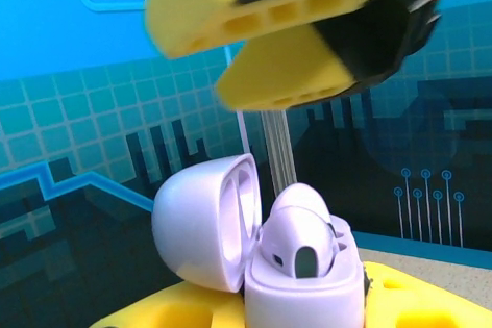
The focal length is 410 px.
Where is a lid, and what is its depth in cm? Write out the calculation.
Location: (207, 206)
Edges: (206, 161), (206, 286)
Size in pixels = 286 - 161 = 125 px
Actual size ≈ 2.2 cm
Distance from the camera = focal length · actual size / size in pixels = 410 · 2.2 / 125 = 7.2 cm
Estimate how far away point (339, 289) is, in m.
0.060
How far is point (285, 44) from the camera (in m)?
0.192
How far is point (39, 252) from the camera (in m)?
0.509
